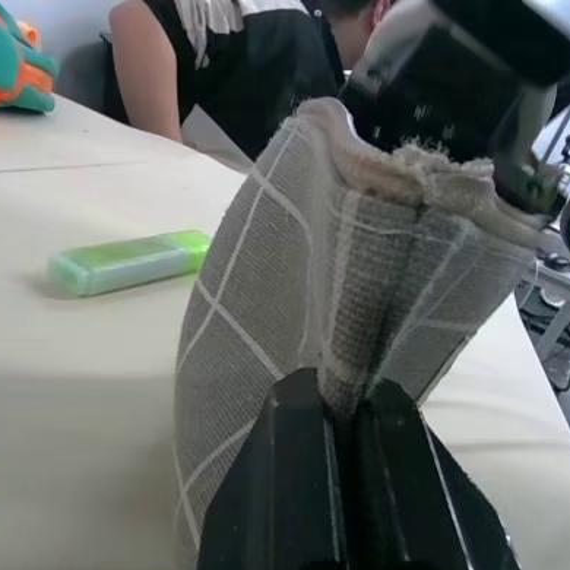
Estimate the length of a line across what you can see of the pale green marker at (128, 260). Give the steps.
True size: about 2.4 cm
Opposite edges: (125, 241), (134, 287)
Apparent size = sqrt((134 - 125)^2 + (287 - 241)^2) = 47 px
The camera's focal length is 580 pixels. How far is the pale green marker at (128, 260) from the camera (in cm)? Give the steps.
Distance from the camera = focal length * true size / apparent size = 580 * 2.4 / 47 = 29.6 cm
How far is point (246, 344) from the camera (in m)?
0.125
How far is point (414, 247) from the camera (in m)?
0.069
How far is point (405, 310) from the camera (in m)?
0.073
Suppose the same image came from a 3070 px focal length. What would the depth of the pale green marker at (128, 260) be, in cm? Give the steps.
Distance from the camera = focal length * true size / apparent size = 3070 * 2.4 / 47 = 156.8 cm
